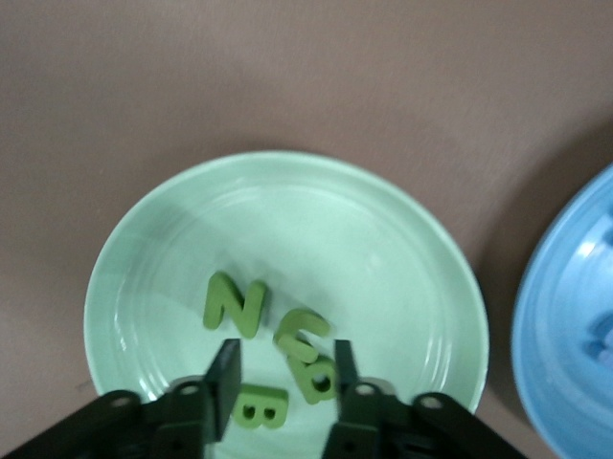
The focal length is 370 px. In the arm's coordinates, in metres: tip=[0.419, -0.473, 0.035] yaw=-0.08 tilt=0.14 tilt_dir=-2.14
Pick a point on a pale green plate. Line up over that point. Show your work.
Pale green plate: pixel (363, 240)
Going straight down, the gripper lands at: (293, 341)
Error right in the image ≈ 0.036 m
Error up in the image ≈ 0.052 m
Image right, in the arm's axes = (cos(yaw), sin(yaw)) = (cos(-0.08), sin(-0.08)) = (0.997, -0.080)
Image up, in the arm's axes = (-sin(yaw), cos(yaw)) = (0.080, 0.997)
Move = error right · image right + error up · image up = 0.036 · (0.997, -0.080) + 0.052 · (0.080, 0.997) = (0.040, 0.049) m
Target = tip + move = (0.419, -0.473) + (0.040, 0.049) = (0.459, -0.424) m
Distance to move = √(0.040² + 0.049²) = 0.063 m
Already lined up (within 0.02 m)? 0.063 ≥ 0.02, so no
